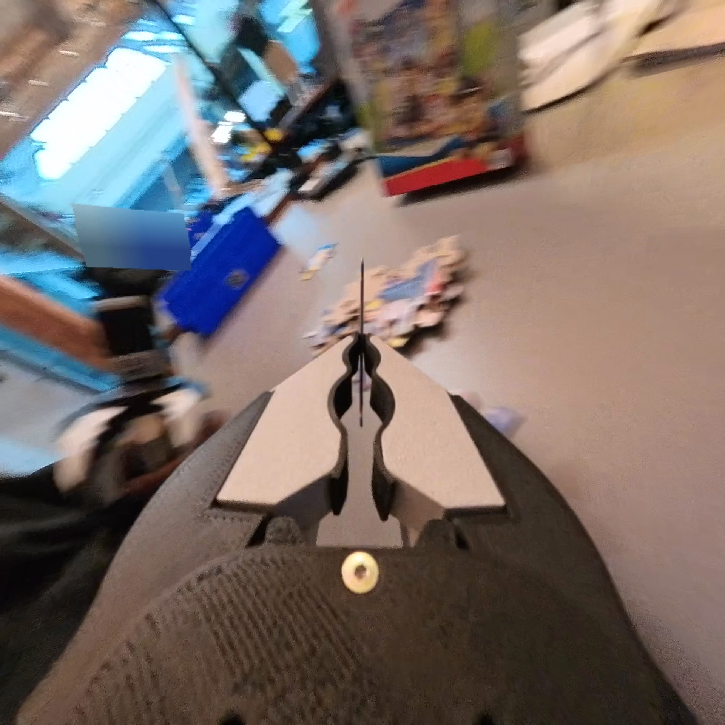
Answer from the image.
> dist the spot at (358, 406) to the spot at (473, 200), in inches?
9.4 in.
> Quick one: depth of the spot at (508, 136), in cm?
26.4 cm.
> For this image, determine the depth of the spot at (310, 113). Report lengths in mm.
2527 mm.
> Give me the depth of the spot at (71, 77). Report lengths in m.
4.325 m.
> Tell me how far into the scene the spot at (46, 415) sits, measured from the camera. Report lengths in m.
3.649 m.
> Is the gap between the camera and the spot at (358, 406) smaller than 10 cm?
No.
